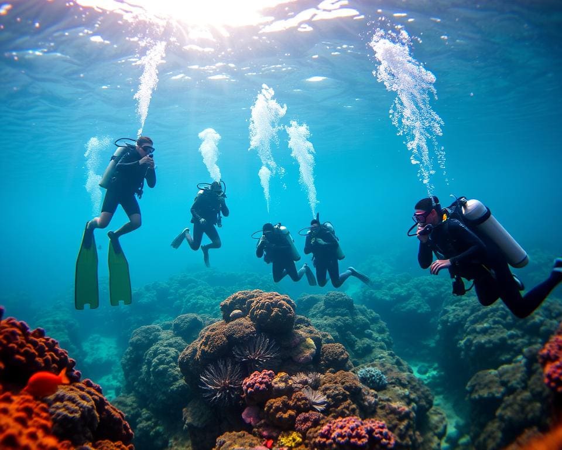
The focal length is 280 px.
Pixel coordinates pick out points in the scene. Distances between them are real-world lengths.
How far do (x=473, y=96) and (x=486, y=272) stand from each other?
2491 cm

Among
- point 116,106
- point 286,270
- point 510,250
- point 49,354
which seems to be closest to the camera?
point 49,354

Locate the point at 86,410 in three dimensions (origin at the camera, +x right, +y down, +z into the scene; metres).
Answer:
(-2.03, 1.93, 2.92)

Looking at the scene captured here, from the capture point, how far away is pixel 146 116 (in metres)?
23.7

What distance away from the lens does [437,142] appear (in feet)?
127

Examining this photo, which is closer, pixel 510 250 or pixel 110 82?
pixel 510 250

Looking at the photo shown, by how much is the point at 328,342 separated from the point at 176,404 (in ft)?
12.4

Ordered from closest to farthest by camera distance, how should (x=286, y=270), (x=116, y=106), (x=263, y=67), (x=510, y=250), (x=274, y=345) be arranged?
(x=510, y=250) → (x=274, y=345) → (x=286, y=270) → (x=263, y=67) → (x=116, y=106)

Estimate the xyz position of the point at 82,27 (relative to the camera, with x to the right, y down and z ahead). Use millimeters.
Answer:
(-8803, -8751, 12406)

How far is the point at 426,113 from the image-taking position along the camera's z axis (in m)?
27.8

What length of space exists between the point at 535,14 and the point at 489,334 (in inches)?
589

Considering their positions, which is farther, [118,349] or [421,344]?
[118,349]

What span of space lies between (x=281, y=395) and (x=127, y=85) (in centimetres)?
2044

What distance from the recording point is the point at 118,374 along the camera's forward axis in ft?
49.9

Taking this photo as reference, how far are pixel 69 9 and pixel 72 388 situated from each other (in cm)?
1456

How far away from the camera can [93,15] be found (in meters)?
11.7

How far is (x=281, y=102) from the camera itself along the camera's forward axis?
73.7 ft

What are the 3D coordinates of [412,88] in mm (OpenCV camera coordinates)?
(10286, -10698, 21922)

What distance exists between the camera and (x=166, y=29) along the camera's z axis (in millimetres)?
13016

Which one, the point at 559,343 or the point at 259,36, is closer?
the point at 559,343

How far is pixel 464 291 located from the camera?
15.2 feet

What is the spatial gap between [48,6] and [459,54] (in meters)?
20.2

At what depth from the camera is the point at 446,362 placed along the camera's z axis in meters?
9.19
